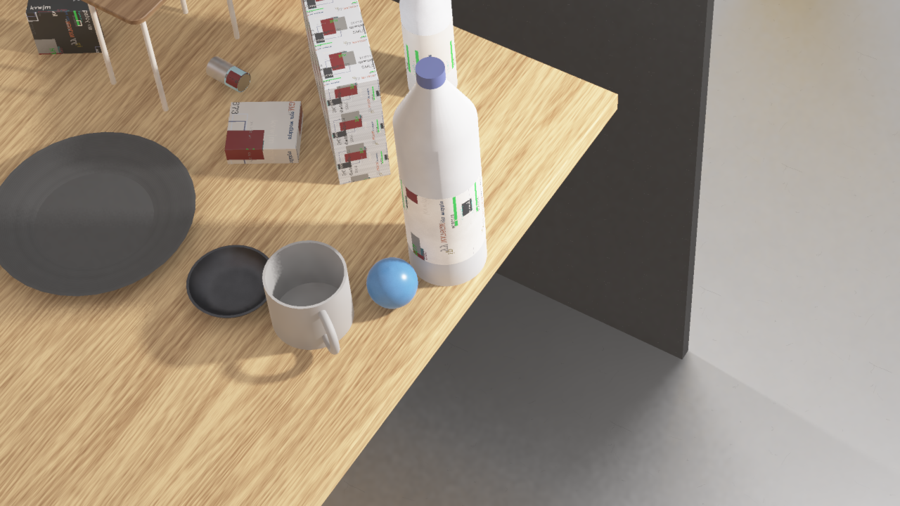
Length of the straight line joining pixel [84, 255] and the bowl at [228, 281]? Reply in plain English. The distance separating pixel [84, 255] and the bowl at [228, 281] is roughly 0.17 meters.
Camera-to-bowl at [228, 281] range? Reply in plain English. From where the picture was taken, the bowl at [228, 281] is about 2.15 meters away.
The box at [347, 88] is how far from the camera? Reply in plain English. The box at [347, 88] has a depth from the camera of 2.10 meters.
